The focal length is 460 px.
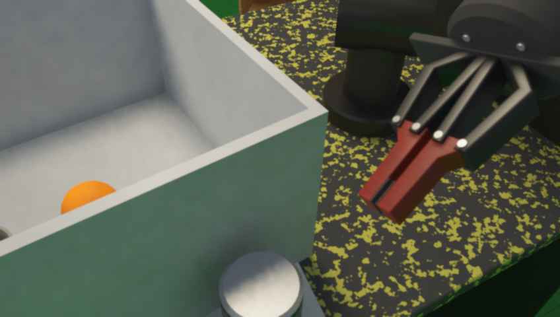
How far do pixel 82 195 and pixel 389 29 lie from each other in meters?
0.423

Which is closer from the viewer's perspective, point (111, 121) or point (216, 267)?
point (216, 267)

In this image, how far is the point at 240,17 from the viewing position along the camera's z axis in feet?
3.151

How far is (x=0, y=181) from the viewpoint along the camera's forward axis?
62.5 centimetres

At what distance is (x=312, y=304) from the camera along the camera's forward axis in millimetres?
506

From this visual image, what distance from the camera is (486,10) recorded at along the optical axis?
247 millimetres

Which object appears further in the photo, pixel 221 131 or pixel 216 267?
pixel 221 131

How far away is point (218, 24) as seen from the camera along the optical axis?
50.2cm

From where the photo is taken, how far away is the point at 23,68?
0.615 metres

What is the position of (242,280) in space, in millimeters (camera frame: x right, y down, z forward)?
(-33, 106, 402)

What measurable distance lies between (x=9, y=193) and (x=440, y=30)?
0.735 m

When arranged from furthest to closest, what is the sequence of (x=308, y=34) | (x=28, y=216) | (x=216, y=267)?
(x=308, y=34)
(x=28, y=216)
(x=216, y=267)

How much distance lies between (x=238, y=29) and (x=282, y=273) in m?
0.637

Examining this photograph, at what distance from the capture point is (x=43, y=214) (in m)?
0.587

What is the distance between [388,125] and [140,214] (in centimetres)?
44.3

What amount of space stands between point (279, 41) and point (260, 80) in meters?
0.464

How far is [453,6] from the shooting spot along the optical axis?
0.785m

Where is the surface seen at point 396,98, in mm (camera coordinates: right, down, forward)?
(180, -93, 715)

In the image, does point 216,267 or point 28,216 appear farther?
point 28,216

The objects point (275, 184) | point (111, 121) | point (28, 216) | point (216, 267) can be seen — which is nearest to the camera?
point (275, 184)

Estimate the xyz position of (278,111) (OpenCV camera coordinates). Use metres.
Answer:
(-0.002, -0.046, 0.452)

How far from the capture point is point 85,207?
32.0 centimetres

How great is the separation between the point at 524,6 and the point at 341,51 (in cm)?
65.2
